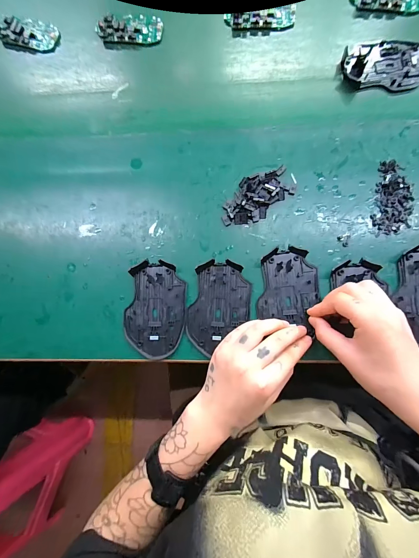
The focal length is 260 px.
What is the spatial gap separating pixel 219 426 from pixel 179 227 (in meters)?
0.236

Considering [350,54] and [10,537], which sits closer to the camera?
[350,54]

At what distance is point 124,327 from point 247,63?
0.399 meters

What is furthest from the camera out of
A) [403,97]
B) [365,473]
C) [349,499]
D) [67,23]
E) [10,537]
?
[10,537]

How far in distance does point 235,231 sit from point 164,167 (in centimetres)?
12.8

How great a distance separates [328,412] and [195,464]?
186mm

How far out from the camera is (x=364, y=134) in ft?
1.107

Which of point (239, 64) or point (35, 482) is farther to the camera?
point (35, 482)

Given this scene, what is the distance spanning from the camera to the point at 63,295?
1.117ft

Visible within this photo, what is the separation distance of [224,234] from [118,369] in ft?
3.050

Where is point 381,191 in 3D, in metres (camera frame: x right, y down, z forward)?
(0.212, -0.109, 0.327)

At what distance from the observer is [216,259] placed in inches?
12.95

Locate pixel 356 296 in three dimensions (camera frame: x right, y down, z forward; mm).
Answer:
(144, 18, 259)

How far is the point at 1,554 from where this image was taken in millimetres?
726

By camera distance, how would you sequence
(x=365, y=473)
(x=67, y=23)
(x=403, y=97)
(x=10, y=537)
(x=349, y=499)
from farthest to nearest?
(x=10, y=537) > (x=67, y=23) > (x=403, y=97) > (x=365, y=473) > (x=349, y=499)

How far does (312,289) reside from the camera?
12.55 inches

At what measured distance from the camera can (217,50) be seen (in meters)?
0.379

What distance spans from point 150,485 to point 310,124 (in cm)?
47.6

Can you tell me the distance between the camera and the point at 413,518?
187mm

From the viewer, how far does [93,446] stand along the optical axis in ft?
3.429

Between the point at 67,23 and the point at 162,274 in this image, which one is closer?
the point at 162,274

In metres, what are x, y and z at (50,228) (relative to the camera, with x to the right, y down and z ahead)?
(-0.210, -0.068, 0.351)

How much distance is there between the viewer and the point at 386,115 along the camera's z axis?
346mm
